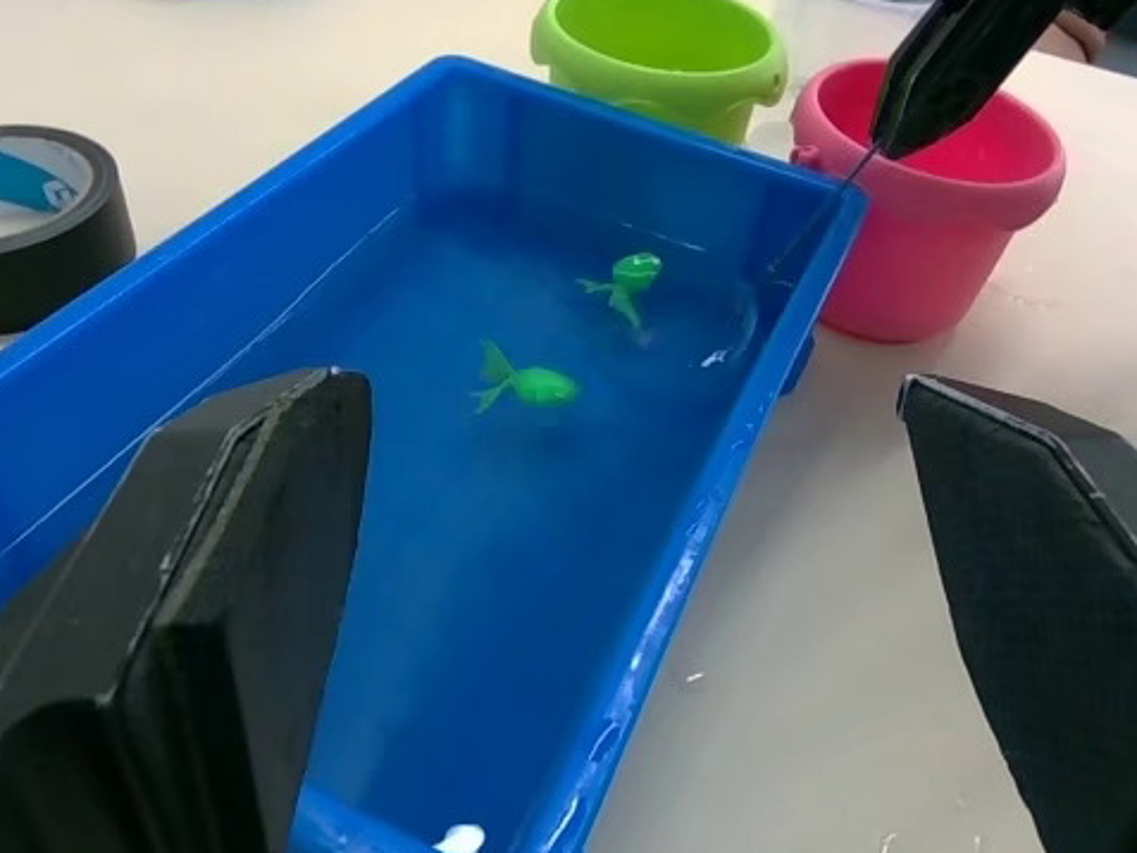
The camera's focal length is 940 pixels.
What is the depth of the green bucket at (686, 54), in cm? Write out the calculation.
Actual size ≈ 11.5 cm
Edge pixels: (541, 7), (783, 87)
Apparent size = √((783 − 541)² + (87 − 7)²) = 255 px
Distance from the camera = focal length × actual size ÷ apparent size = 940 × 11.5 ÷ 255 = 42.4 cm
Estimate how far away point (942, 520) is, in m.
0.093
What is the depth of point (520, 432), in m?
0.310
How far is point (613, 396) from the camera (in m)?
0.330
